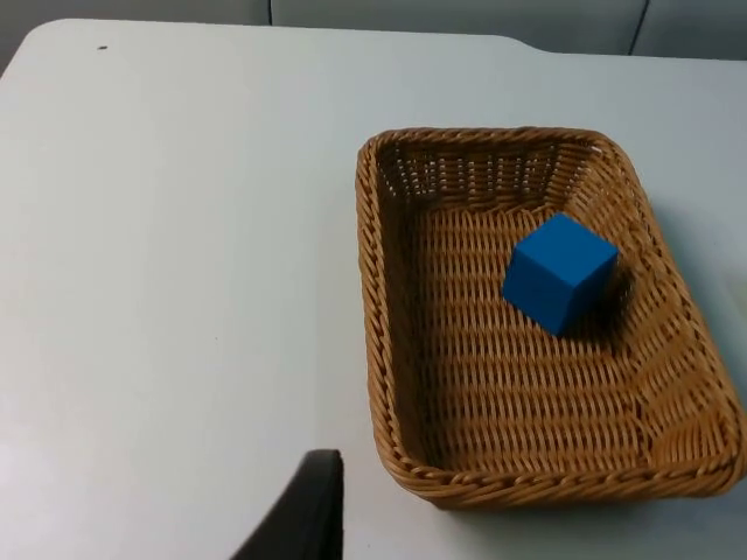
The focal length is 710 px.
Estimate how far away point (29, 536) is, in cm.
39.4
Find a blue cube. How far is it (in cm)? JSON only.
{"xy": [559, 271], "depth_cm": 45.2}
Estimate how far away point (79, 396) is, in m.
0.45
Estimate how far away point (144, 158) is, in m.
0.61
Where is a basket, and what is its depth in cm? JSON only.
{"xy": [374, 315], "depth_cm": 42.2}
